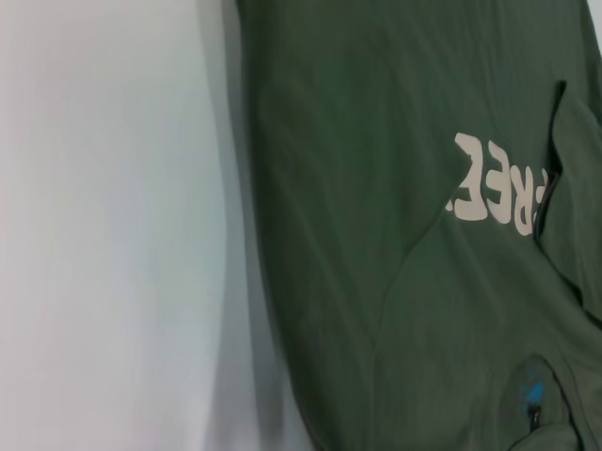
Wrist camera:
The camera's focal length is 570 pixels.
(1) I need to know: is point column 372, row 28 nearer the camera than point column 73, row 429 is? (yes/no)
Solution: no
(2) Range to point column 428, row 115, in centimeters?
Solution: 34.6 cm
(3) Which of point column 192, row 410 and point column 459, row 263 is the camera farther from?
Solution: point column 459, row 263
